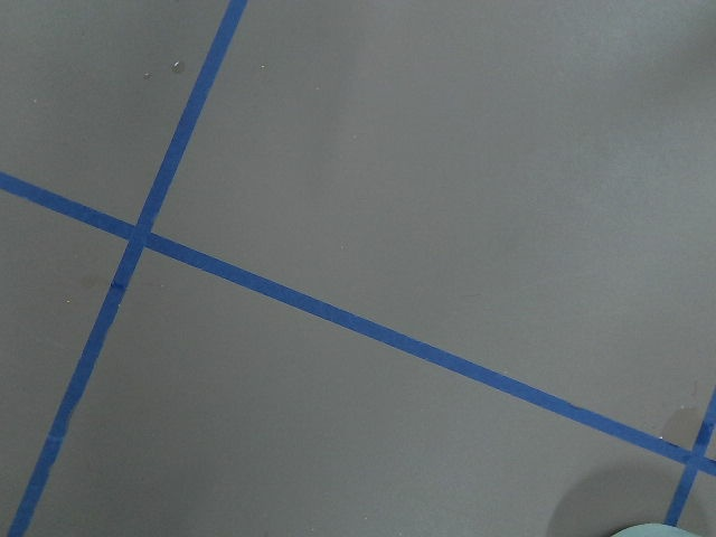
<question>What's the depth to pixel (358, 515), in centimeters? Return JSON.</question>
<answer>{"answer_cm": 34.1}</answer>
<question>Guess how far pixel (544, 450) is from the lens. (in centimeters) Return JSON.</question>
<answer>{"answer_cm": 35.0}</answer>
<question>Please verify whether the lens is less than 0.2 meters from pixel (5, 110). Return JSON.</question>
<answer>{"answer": false}</answer>
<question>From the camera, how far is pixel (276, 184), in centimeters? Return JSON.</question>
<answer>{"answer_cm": 33.6}</answer>
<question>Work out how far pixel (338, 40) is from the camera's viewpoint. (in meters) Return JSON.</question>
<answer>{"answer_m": 0.338}</answer>
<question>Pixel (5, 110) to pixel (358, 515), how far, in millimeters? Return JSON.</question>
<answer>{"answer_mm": 343}</answer>
